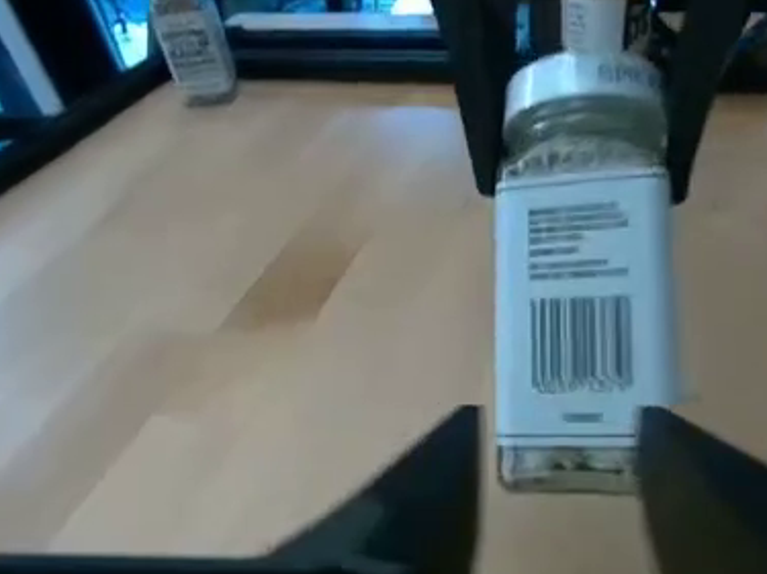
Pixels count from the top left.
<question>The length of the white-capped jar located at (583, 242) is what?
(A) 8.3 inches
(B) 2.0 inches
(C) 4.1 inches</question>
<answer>C</answer>
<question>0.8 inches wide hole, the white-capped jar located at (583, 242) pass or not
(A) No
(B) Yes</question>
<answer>A</answer>
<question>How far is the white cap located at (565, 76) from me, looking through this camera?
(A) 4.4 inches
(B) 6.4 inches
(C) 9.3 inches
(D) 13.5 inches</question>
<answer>B</answer>
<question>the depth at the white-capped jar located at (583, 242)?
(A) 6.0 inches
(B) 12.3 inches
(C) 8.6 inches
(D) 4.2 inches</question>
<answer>A</answer>
